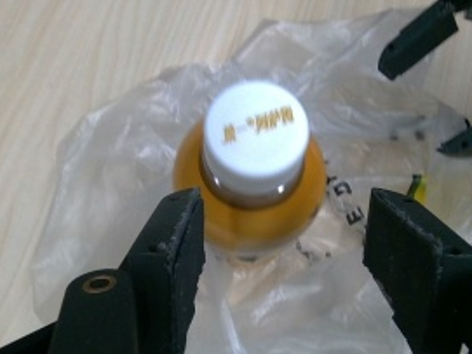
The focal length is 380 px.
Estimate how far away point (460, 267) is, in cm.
7.0
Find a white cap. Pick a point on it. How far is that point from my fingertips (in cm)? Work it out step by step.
Where the fingertips would meet: pixel (284, 218), depth ≈ 11.4 cm
White cap: pixel (256, 122), depth ≈ 10.5 cm
Forward = object depth − fingertip depth = 10.5 − 11.4 = -0.9 cm
Right of the fingertips ≈ -0.8 cm
Down from the fingertips ≈ -2.7 cm
Total distance = √(forward² + right² + down²) = √((-0.9)² + (-0.8)² + (-2.7)²) = 3.0 cm
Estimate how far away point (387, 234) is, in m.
0.091
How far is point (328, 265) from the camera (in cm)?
21.9
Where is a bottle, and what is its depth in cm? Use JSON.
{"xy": [248, 156], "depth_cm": 10.2}
